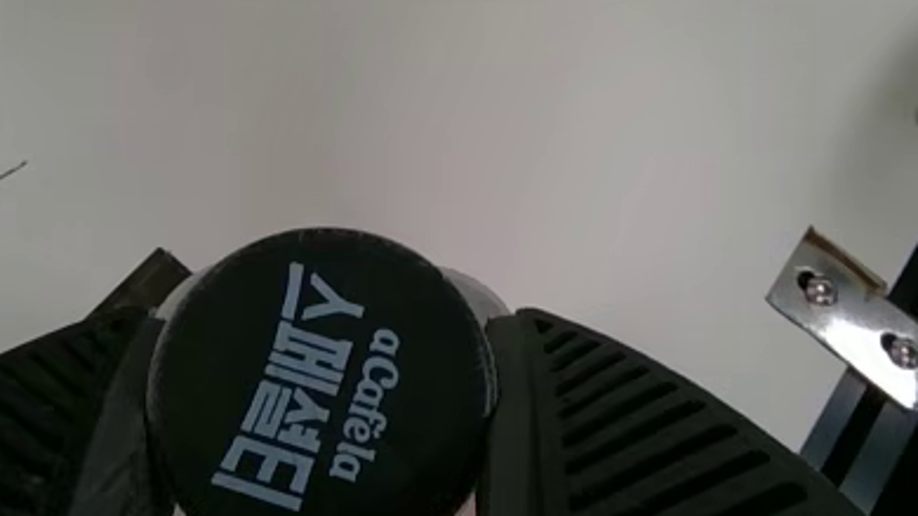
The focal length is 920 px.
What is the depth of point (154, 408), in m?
0.105
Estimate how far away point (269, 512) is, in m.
0.100
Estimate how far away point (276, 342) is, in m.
0.108
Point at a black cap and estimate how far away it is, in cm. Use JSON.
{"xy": [323, 389], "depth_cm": 10.6}
